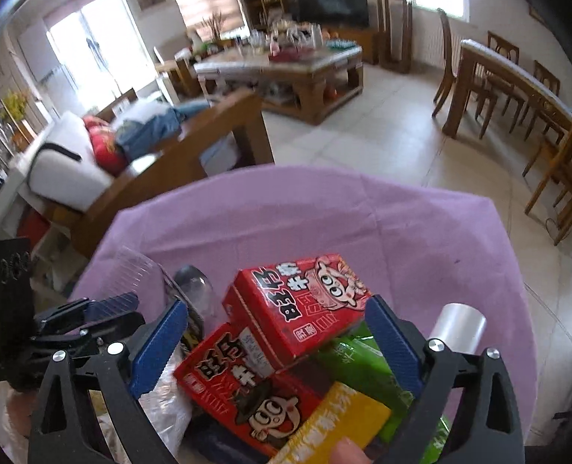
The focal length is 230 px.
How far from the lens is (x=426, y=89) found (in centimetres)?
172.7

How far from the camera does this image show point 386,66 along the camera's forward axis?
6.693 feet

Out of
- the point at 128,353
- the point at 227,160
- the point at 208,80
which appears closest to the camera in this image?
the point at 128,353

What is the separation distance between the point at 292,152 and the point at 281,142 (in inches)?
5.69

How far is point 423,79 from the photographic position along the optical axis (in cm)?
185.9

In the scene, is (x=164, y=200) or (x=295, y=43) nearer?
(x=164, y=200)

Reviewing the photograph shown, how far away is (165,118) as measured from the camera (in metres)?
0.676

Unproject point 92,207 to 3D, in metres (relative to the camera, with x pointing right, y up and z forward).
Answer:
(-0.622, 0.086, 0.547)

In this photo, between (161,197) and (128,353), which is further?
(161,197)

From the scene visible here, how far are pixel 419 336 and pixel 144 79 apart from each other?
3.556 m

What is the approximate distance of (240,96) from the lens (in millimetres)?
783

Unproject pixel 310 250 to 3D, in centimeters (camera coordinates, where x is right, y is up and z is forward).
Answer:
(2.2, -1.8, 21.2)

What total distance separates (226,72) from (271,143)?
868 millimetres

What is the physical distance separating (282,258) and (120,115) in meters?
2.561

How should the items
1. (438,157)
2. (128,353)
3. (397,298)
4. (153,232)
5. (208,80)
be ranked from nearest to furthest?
(128,353), (397,298), (153,232), (438,157), (208,80)

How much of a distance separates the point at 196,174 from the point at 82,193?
0.419 m

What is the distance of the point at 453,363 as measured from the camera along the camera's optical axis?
5.2cm

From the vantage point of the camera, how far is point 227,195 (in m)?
0.266

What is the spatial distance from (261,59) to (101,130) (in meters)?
1.243

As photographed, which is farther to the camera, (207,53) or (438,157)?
(207,53)

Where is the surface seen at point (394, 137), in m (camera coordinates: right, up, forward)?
(0.735, 0.637, 1.339)

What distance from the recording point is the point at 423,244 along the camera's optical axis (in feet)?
0.639

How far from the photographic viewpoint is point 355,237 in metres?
0.212
